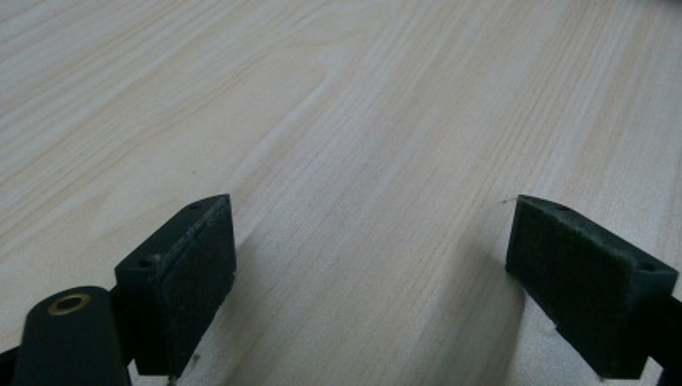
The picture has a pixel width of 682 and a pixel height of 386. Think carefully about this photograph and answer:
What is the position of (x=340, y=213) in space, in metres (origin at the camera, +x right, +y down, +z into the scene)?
(0.000, 0.006, 0.111)

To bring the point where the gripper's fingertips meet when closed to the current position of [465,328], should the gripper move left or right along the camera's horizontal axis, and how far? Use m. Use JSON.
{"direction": "right", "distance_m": 0.024}

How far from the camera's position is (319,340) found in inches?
3.69

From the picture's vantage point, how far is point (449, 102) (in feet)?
0.436

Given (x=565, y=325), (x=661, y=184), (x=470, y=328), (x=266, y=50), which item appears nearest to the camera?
(x=565, y=325)

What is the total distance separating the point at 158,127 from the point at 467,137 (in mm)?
112

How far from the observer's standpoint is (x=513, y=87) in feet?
0.448

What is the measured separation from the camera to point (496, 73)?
0.460ft

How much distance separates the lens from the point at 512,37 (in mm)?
151

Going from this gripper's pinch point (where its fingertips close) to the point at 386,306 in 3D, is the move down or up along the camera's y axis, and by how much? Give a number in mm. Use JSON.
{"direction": "down", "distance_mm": 24}

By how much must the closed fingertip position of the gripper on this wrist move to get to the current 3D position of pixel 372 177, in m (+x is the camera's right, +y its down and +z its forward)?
(0.001, -0.013, 0.004)

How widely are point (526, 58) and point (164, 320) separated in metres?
0.158

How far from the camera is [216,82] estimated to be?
13.7cm

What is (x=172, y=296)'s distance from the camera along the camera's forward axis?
63 mm

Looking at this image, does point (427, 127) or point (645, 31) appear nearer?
point (427, 127)

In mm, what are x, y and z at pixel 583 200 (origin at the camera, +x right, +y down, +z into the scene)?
(79, 2, 113)

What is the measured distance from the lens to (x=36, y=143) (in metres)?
0.123

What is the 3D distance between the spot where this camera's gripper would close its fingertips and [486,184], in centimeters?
4.0

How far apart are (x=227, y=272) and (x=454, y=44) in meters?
0.129

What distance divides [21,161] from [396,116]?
133 millimetres

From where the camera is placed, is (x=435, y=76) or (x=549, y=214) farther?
(x=435, y=76)

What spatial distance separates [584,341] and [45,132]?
174mm

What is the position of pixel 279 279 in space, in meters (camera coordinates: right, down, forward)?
(-0.018, 0.025, 0.101)

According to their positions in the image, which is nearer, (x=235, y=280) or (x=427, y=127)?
(x=235, y=280)

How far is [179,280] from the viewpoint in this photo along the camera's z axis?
65 mm

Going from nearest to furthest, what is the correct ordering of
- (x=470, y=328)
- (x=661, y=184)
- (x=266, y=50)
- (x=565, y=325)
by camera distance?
(x=565, y=325) < (x=470, y=328) < (x=661, y=184) < (x=266, y=50)

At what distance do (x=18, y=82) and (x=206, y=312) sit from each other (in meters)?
0.136
